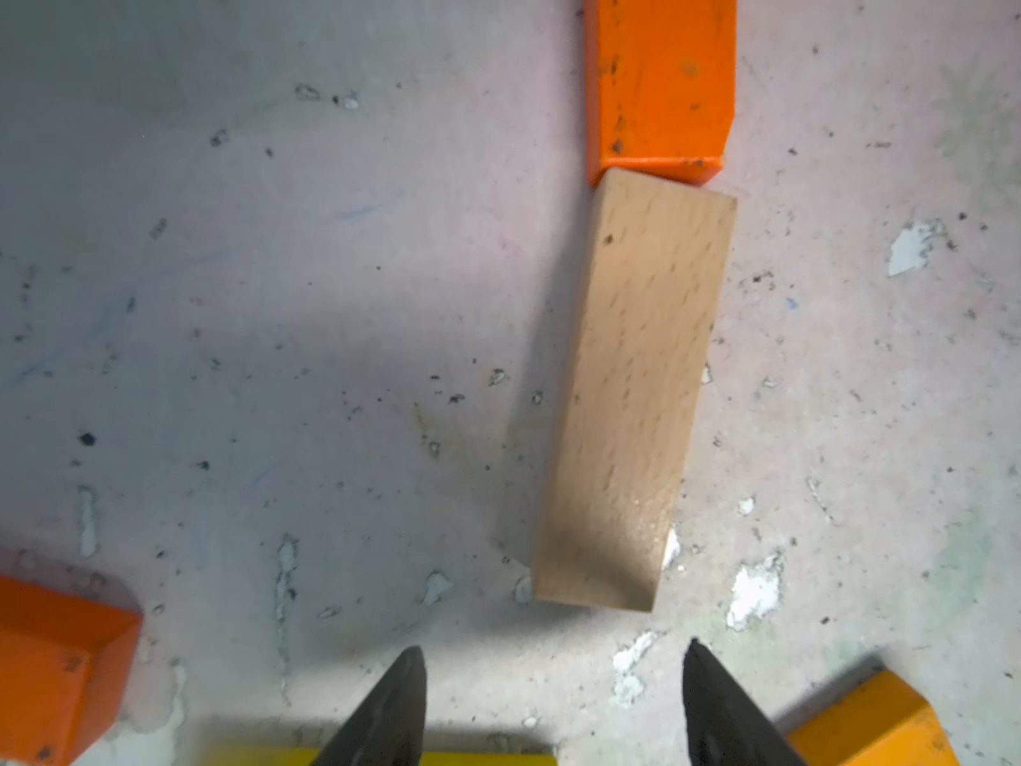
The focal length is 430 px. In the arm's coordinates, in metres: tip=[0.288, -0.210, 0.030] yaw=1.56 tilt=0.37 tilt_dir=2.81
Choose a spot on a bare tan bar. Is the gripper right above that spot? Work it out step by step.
Bare tan bar: pixel (631, 398)
Spot straight below the gripper: (546, 609)
Gap right in the picture ≈ 0.017 m
Gap up in the picture ≈ 0.052 m
Picture right, in the arm's axes = (cos(yaw), sin(yaw)) = (cos(1.56), sin(1.56)) = (0.011, 1.000)
Picture up, in the arm's axes = (-sin(yaw), cos(yaw)) = (-1.000, 0.011)
Move = gap right * picture right + gap up * picture up = 0.017 * (0.011, 1.000) + 0.052 * (-1.000, 0.011) = (-0.052, 0.018) m
Target = tip + move = (0.288, -0.210) + (-0.052, 0.018) = (0.236, -0.192) m
Length of the move = sqrt((-0.052)^2 + 0.018^2) = 0.055 m
Lined up (within 0.02 m)? 0.055 >= 0.02, so no
